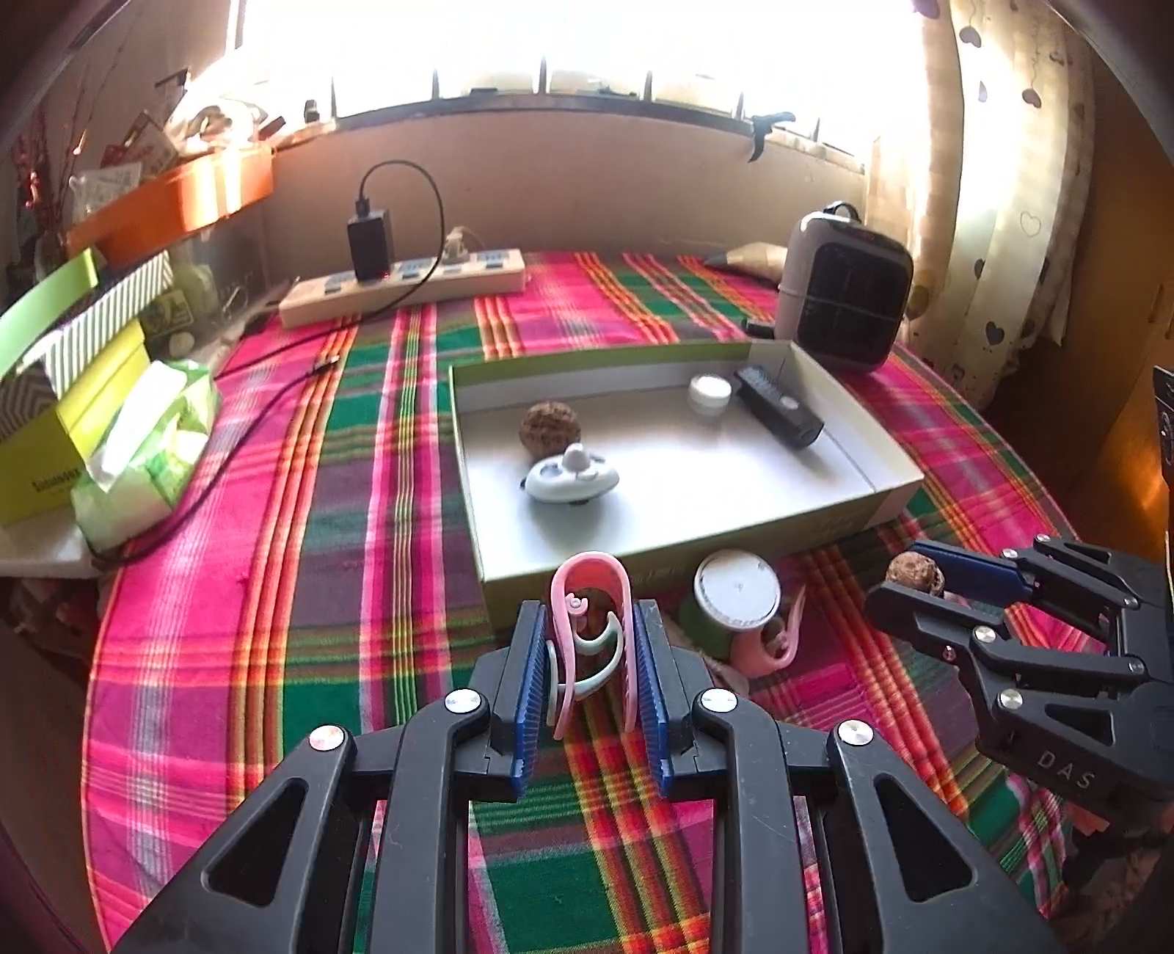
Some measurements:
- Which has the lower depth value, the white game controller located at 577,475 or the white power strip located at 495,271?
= white game controller
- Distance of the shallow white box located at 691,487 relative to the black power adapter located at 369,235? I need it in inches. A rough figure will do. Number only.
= 15
